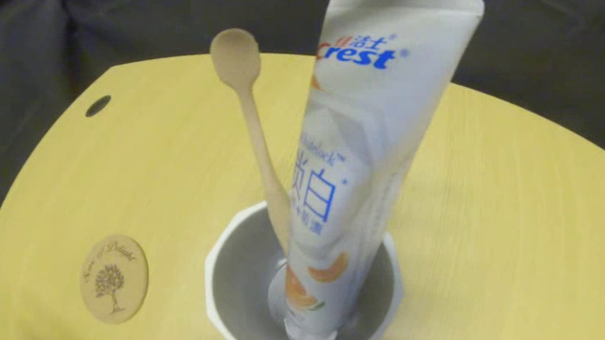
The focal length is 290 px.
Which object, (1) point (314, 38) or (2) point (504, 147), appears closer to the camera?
(2) point (504, 147)

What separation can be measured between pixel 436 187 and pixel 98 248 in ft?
1.058

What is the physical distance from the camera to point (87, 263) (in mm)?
213

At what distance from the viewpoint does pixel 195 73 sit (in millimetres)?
374

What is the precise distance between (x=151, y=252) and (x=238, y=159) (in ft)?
0.403

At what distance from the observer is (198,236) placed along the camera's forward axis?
0.216 meters

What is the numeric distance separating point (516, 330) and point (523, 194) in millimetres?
139

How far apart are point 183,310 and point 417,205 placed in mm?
206

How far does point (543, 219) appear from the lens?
18.7cm

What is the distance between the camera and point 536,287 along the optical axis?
150mm

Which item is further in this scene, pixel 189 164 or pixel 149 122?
pixel 149 122

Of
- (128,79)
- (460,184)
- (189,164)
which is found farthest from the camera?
(128,79)

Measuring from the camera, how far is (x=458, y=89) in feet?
1.040

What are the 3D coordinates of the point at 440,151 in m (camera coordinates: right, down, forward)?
(0.128, -0.027, 0.250)

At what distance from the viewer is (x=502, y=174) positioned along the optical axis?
0.224 meters

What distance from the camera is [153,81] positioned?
37.9cm

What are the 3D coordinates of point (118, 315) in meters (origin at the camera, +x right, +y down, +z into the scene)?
(-0.163, 0.126, 0.177)

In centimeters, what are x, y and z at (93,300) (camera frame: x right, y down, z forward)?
(-20.0, 11.8, 18.6)

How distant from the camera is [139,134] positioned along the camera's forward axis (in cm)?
30.8

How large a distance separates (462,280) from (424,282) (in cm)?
3.0

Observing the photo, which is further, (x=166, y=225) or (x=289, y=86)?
(x=289, y=86)

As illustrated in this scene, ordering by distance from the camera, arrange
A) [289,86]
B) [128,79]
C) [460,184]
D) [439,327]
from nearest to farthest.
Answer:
[439,327], [460,184], [289,86], [128,79]

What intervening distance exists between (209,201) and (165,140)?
11.9 centimetres
